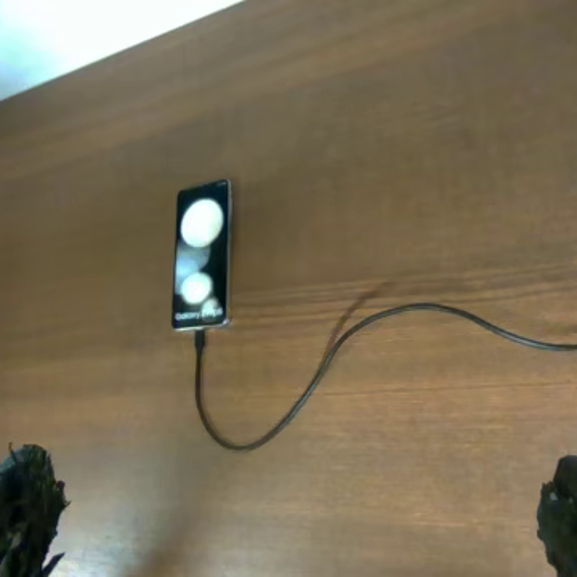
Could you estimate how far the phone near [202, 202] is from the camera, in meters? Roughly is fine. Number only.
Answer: 0.59
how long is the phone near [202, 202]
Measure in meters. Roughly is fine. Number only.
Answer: 0.17
